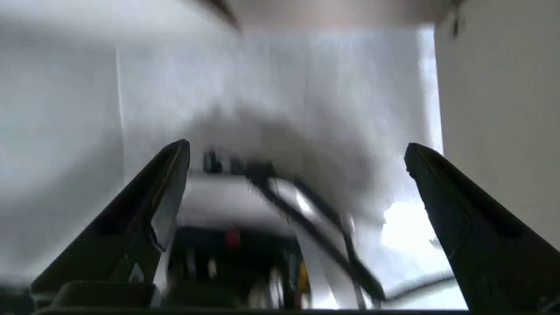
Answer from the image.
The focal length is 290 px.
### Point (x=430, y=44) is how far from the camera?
0.672 metres

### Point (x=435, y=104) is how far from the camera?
0.687 metres

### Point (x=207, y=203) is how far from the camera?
0.587 metres

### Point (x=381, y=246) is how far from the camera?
0.781 metres

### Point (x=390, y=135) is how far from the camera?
0.724 metres

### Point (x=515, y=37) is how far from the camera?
0.313 metres

